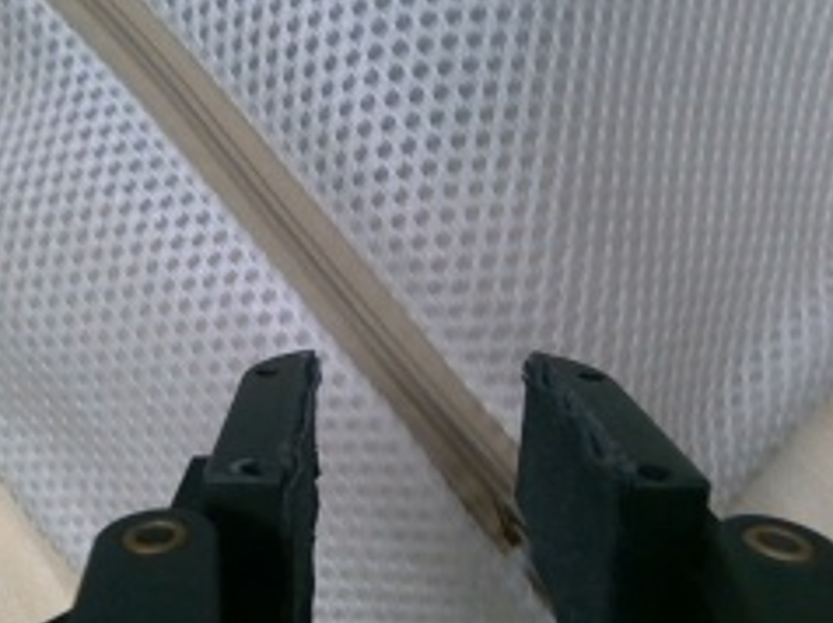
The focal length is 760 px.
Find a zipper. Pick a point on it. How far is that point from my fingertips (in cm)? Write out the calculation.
Where the fingertips would meet: at (405, 401), depth ≈ 11.2 cm
Zipper: at (253, 201), depth ≈ 13.8 cm
Forward = object depth - fingertip depth = 13.8 - 11.2 = 2.6 cm
Right of the fingertips ≈ -2.5 cm
Down from the fingertips ≈ -3.5 cm
Distance = √(forward² + right² + down²) = √(2.6² + (-2.5)² + (-3.5)²) = 5.0 cm
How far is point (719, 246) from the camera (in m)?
0.14
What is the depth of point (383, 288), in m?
0.12
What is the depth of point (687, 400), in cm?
13.8
